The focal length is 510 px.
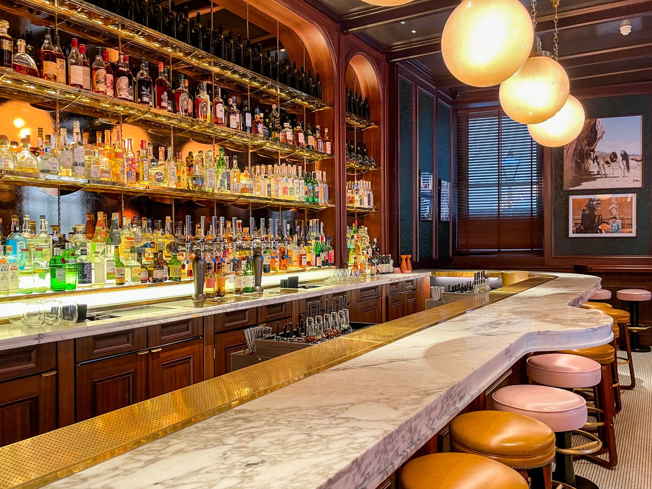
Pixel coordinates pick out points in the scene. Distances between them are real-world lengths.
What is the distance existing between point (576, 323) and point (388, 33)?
433cm

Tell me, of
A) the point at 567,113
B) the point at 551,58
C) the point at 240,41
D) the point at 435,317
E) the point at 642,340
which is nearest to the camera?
the point at 435,317

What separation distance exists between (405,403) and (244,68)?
11.5 feet

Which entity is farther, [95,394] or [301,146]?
[301,146]

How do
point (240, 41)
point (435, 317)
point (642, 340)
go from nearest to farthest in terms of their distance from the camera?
point (435, 317) → point (240, 41) → point (642, 340)

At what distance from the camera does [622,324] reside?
4507mm

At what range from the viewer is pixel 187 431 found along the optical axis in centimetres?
98

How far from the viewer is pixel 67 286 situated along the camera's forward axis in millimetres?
2882

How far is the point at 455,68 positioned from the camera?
217 cm

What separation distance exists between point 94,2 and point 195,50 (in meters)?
0.72

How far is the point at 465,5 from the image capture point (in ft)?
6.96

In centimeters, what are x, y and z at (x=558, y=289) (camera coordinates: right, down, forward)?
(164, 32, 357)

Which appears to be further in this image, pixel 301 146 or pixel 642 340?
pixel 642 340

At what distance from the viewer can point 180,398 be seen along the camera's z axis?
1.19 m

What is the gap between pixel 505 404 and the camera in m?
1.75

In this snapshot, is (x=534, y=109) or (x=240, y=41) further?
(x=240, y=41)

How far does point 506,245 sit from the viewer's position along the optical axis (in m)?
7.43

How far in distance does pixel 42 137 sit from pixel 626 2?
4872 mm

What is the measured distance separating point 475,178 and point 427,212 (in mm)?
1390

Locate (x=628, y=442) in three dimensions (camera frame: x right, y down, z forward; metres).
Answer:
(1.93, 1.27, 3.22)

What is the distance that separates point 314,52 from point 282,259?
210 cm

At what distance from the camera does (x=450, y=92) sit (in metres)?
7.39

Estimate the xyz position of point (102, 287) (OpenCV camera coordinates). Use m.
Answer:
(-1.34, 0.26, 3.05)
